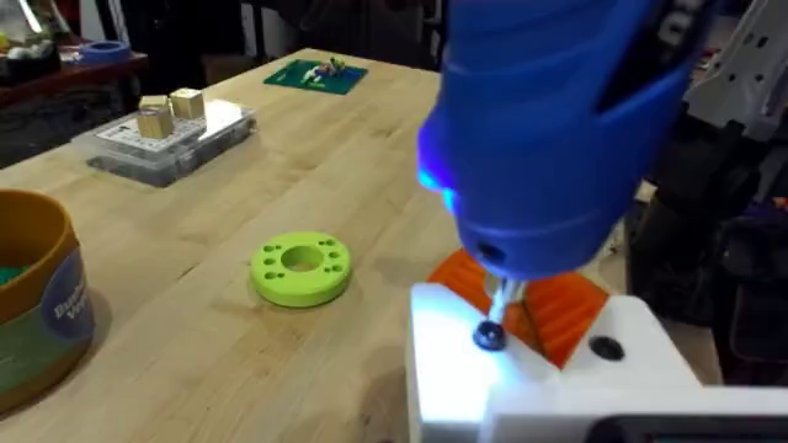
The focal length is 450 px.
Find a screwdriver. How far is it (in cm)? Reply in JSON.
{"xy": [555, 123], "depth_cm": 7.4}
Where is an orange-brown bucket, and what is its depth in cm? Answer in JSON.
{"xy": [30, 307], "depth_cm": 27.2}
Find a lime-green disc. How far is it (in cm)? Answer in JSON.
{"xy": [302, 267], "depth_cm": 41.8}
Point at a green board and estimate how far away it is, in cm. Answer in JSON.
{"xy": [318, 75], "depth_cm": 89.8}
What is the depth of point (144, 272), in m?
0.407
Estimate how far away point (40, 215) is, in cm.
33.1
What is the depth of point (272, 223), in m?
0.480
